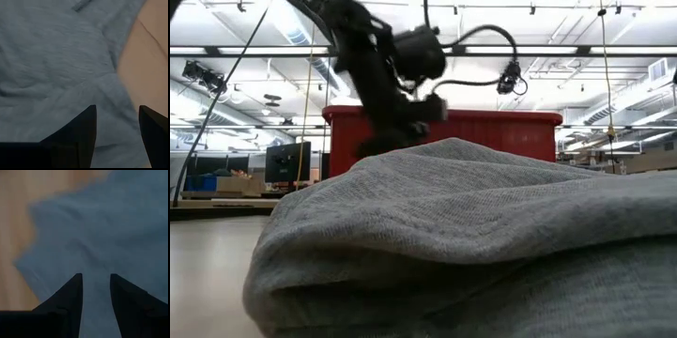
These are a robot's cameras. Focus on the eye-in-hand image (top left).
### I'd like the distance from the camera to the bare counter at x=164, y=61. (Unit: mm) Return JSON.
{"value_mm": 148}

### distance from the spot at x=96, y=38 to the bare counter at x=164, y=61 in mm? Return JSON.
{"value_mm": 78}

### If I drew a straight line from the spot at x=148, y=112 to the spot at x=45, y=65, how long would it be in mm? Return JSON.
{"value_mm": 128}

